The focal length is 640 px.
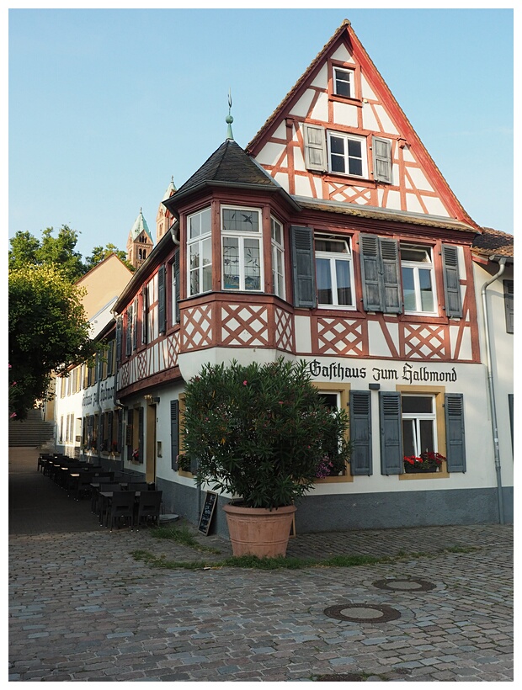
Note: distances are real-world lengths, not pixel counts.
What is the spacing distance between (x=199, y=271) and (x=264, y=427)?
412 centimetres

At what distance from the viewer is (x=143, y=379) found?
1691 centimetres

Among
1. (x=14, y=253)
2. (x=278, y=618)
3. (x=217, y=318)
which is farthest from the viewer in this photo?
(x=14, y=253)

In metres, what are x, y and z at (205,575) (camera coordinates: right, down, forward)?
(-0.73, 3.06, 8.43)

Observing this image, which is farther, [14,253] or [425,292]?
[14,253]

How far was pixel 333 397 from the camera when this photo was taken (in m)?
12.8

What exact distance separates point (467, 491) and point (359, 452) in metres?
2.70

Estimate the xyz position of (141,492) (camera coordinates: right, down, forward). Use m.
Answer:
(-2.38, 2.95, 12.66)

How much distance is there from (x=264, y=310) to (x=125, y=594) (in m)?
5.55

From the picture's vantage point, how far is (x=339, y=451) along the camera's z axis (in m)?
11.0

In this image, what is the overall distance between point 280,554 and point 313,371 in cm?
411

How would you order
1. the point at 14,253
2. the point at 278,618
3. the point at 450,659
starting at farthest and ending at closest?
the point at 14,253, the point at 278,618, the point at 450,659

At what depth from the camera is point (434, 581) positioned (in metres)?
8.16

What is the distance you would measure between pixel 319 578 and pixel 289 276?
6099 millimetres

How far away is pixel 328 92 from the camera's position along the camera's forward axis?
1374cm

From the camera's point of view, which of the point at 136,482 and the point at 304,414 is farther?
the point at 136,482

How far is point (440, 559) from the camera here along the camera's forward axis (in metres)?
9.60

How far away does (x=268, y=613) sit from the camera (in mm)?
6512

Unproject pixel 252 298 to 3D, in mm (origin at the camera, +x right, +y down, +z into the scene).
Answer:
(-157, -832, 11305)

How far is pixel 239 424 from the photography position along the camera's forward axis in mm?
8930

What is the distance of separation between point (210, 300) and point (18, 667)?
23.7 feet

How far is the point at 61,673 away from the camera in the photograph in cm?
480
